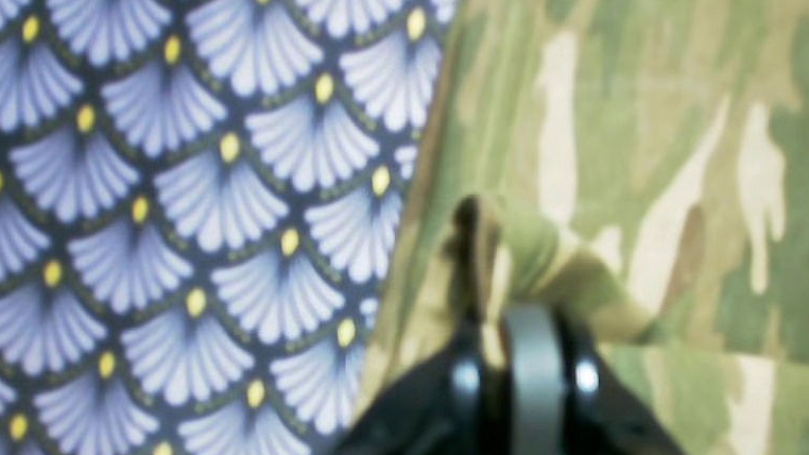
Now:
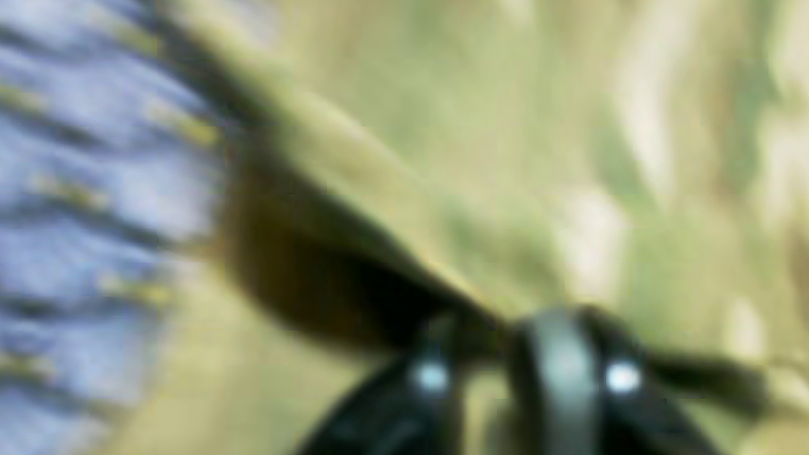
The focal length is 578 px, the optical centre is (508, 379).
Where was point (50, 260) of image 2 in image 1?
[296, 146]
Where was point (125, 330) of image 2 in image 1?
[360, 211]
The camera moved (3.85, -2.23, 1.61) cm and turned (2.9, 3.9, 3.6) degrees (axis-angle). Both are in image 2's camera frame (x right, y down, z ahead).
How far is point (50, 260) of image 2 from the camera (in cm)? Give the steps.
Match in image 1: (296, 146)
Lens distortion: small
With the camera's turn undone = (296, 146) rotated by (-2.9, -3.9, -3.6) degrees = (241, 188)
Disparity in x = 241 - 50 = 191 px
Pixels from centre = 241 - 508 = -267 px
Depth = (focal length * move right - pixels from centre * move ahead) / disparity = (578 * 3.85 - (-267) * 1.61) / 191 = (2225.3 - (-429.87)) / 191 = 2655.17 / 191 = 13.9 cm
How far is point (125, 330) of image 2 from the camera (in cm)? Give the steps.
Match in image 1: (360, 211)
Lens distortion: small
With the camera's turn undone = (360, 211) rotated by (-2.9, -3.9, -3.6) degrees = (310, 250)
Disparity in x = 310 - 125 = 185 px
Pixels from centre = 310 - 508 = -198 px
Depth = (focal length * move right - pixels from centre * move ahead) / disparity = (578 * 3.85 - (-198) * 1.61) / 185 = (2225.3 - (-318.78)) / 185 = 2544.08 / 185 = 13.8 cm
